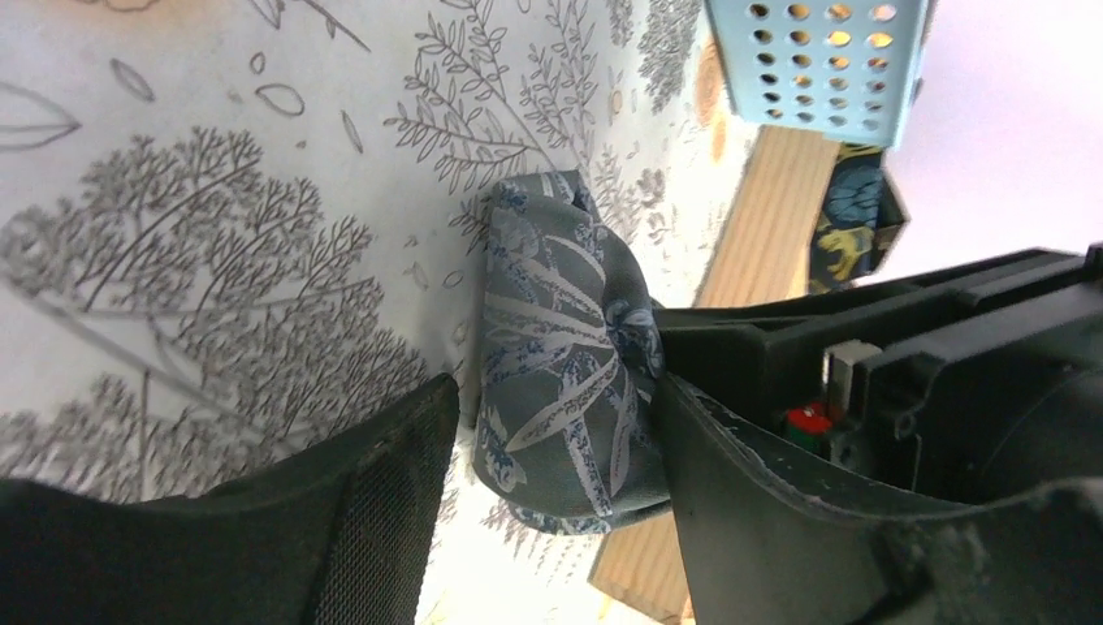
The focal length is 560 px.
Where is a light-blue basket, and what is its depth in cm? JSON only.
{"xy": [821, 57], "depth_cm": 24.2}
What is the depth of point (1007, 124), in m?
0.47
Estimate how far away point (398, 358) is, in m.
0.13
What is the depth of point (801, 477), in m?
0.08
